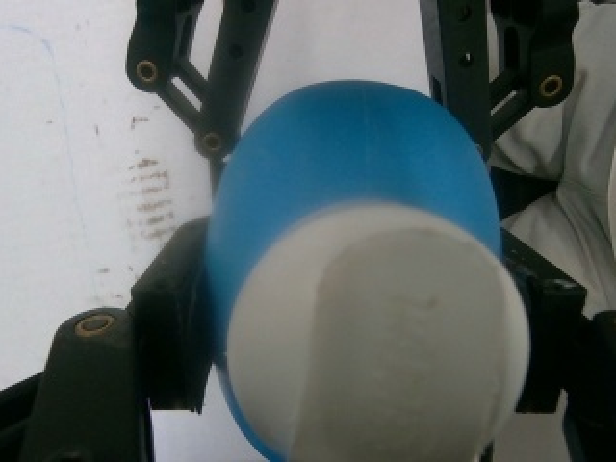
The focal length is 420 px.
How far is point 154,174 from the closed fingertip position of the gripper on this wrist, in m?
0.253

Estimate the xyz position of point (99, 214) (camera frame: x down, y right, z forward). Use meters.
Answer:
(-0.013, -0.168, 0.331)

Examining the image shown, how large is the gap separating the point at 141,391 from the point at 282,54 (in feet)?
0.975

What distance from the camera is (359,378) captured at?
6.1 centimetres

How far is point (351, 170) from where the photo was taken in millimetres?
69

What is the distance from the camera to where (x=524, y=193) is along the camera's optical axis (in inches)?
21.13

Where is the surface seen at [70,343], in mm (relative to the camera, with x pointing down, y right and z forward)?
(18, -39, 67)

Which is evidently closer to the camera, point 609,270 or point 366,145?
point 366,145

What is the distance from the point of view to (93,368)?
2.43 inches

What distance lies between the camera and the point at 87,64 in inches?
12.54

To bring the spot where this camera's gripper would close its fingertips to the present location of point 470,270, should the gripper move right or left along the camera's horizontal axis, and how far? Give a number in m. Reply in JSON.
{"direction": "right", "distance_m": 0.017}

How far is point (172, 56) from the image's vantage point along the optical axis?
85 mm

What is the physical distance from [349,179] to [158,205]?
0.289 m

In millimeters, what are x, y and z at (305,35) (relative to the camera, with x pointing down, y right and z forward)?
(-146, -2, 312)

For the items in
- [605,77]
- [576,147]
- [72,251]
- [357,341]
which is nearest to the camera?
[357,341]

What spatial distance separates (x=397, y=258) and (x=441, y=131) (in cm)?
2.9

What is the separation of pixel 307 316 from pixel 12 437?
5.0 cm

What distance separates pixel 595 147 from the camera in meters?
0.412

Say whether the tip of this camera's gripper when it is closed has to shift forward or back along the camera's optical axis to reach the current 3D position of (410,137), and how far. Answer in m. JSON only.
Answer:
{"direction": "back", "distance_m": 0.041}

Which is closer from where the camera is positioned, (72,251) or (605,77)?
(72,251)

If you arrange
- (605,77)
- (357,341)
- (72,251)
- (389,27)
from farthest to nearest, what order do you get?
(605,77), (72,251), (389,27), (357,341)

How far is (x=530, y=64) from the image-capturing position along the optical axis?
9.7 cm

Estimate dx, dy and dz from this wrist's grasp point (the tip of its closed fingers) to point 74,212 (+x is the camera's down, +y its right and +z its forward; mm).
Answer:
(-22, -196, 218)

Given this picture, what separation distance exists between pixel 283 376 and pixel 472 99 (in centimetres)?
6.4

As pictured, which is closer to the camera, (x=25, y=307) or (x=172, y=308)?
(x=172, y=308)

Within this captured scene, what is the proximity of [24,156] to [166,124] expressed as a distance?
0.121m

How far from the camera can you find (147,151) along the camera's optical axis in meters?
0.325
